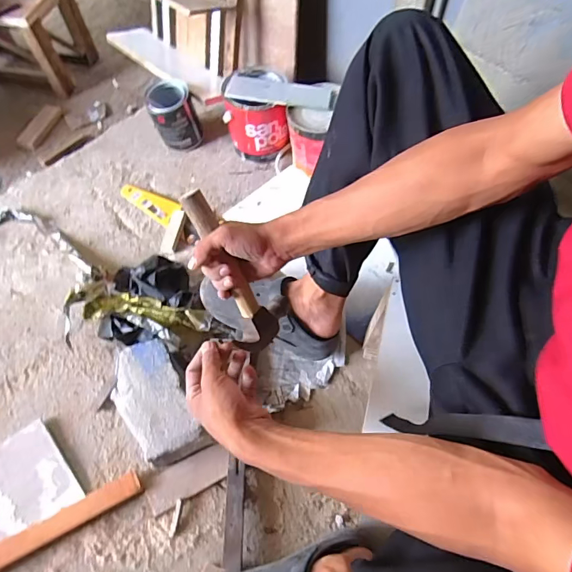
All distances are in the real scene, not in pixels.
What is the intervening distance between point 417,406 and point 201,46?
102.2cm

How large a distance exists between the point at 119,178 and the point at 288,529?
2.892 feet

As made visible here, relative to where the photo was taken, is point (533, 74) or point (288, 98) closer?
point (533, 74)

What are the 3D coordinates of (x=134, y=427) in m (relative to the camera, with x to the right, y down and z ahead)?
(-0.251, 0.235, 0.700)

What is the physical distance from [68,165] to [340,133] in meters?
0.79

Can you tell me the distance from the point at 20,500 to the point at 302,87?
3.176ft

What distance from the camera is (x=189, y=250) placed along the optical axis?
953mm

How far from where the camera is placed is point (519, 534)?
0.924 feet

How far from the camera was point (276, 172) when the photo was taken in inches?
41.75

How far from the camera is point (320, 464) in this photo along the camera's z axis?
0.38 m

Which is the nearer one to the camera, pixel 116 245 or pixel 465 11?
pixel 465 11

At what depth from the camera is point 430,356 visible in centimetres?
50.8

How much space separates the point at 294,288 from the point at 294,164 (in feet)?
1.34

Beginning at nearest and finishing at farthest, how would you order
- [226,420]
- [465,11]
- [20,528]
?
[226,420], [20,528], [465,11]

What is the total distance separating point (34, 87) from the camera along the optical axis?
1324 mm

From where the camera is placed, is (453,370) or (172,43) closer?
(453,370)

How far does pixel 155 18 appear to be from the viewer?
1133mm

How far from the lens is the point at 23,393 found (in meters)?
0.81

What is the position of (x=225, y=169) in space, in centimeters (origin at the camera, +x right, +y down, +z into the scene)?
(-15.2, -29.2, 108.2)

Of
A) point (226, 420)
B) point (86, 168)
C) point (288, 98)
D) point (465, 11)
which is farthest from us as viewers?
point (86, 168)

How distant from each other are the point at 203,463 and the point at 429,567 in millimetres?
497

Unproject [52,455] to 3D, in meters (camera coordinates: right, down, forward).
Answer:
(-0.403, 0.293, 0.733)

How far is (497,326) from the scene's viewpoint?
43.1 centimetres
